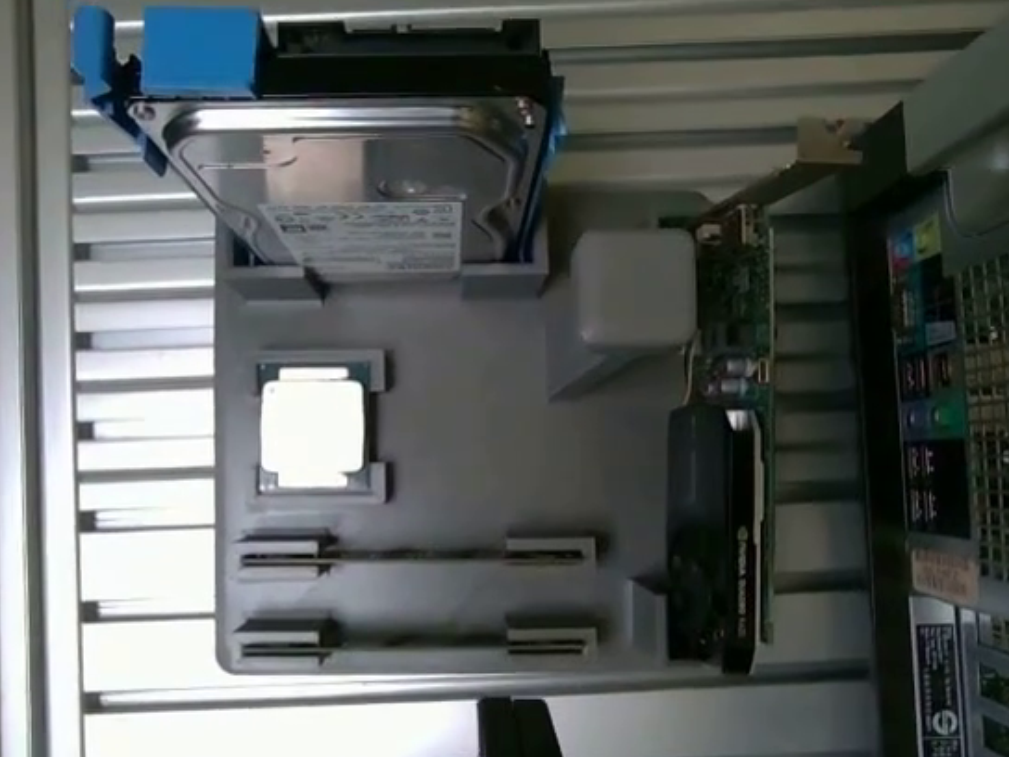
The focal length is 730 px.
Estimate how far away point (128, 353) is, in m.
0.32
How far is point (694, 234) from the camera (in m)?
0.27
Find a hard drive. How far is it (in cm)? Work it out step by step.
Location: (355, 153)
Endpoints: (136, 136), (552, 154)
Apparent size = √((552 - 136)² + (154 - 136)²) = 416 px
Physical size ≈ 10.8 cm
Distance from the camera = focal length · physical size / apparent size = 730 · 10.8 / 416 = 19.0 cm
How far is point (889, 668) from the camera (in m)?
0.30
